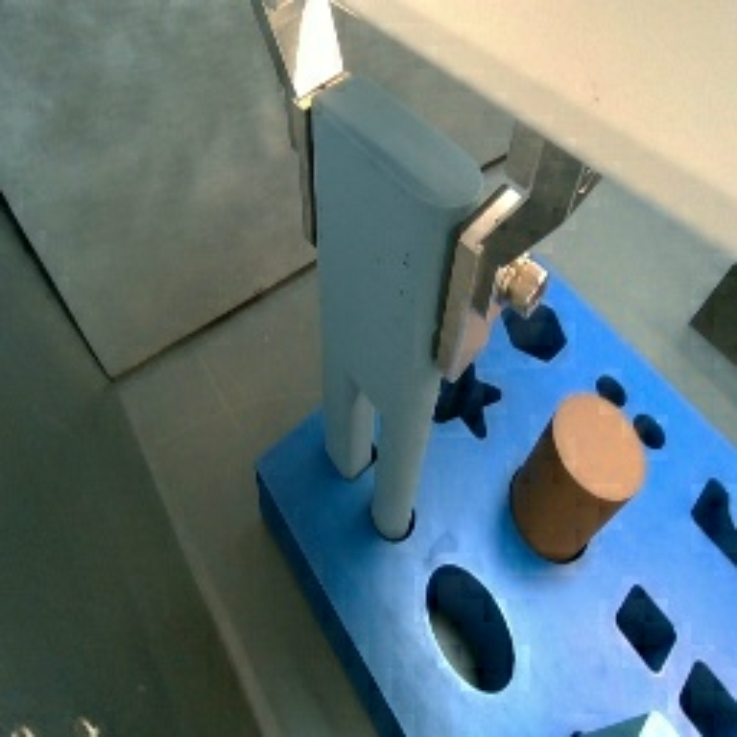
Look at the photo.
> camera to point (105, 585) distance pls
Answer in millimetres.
164 mm
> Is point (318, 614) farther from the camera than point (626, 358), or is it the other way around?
point (626, 358)
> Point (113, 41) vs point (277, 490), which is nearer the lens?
point (277, 490)
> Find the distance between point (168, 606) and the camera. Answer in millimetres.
203 mm
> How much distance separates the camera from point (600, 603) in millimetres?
213 mm
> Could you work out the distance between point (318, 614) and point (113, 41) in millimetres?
285 mm
